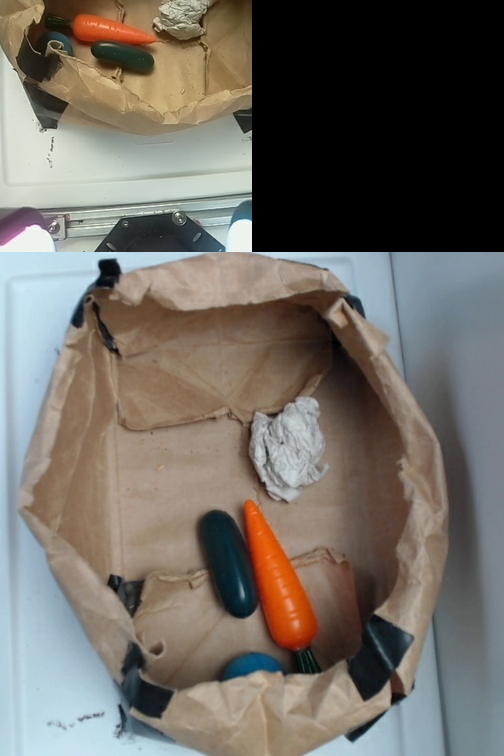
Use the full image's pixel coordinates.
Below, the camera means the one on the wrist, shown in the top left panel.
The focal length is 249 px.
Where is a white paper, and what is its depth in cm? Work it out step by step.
Location: (184, 14)
Edge pixels: (154, 22), (203, 14)
Span in the image = √((203 - 154)² + (22 - 14)²) = 50 px
True span ≈ 5.6 cm
Depth = focal length · true span / span in the image = 249 · 5.6 / 50 = 27.9 cm
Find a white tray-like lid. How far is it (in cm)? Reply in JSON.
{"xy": [157, 164], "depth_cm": 28.9}
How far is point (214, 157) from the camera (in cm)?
28.8
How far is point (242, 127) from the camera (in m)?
0.289
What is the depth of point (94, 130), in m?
0.293
